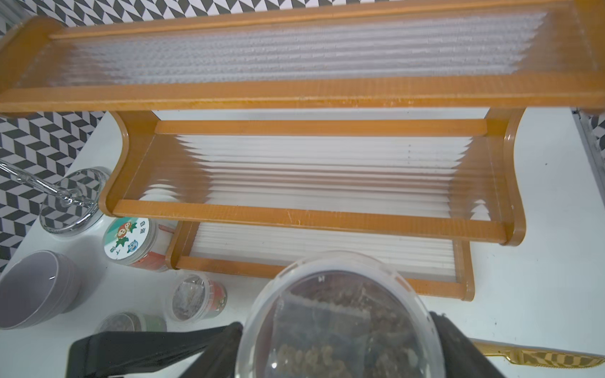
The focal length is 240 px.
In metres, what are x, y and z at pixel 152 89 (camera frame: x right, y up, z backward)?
(-0.116, 0.072, -0.194)

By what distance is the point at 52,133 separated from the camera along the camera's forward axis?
61.9 centimetres

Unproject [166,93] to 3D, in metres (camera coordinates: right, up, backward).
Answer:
(-0.102, 0.068, -0.189)

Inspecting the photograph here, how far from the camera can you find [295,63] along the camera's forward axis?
18.5 cm

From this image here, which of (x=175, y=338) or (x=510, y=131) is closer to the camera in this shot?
(x=175, y=338)

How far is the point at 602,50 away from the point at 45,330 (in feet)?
2.502

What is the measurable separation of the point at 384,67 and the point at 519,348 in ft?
1.277

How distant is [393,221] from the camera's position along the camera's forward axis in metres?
0.249

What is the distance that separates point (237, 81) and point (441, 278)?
1.214 ft

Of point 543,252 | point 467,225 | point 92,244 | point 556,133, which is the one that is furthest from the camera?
point 92,244

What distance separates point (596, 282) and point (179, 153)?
24.85 inches

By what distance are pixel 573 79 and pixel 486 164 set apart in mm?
170

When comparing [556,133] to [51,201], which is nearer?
[556,133]

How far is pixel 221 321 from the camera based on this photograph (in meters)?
0.393

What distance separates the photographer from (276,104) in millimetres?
168

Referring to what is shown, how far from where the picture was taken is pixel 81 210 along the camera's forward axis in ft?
1.736

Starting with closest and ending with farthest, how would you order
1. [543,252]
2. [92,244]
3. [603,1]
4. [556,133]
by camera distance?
[603,1] → [543,252] → [556,133] → [92,244]

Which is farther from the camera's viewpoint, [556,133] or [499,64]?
[556,133]

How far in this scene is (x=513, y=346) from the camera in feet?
0.998

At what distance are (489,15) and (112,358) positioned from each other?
1.094ft

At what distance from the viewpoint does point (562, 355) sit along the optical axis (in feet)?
0.950

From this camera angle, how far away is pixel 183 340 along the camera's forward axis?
18.1 cm

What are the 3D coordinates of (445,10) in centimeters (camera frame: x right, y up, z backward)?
(11.4, 13.2, -18.2)
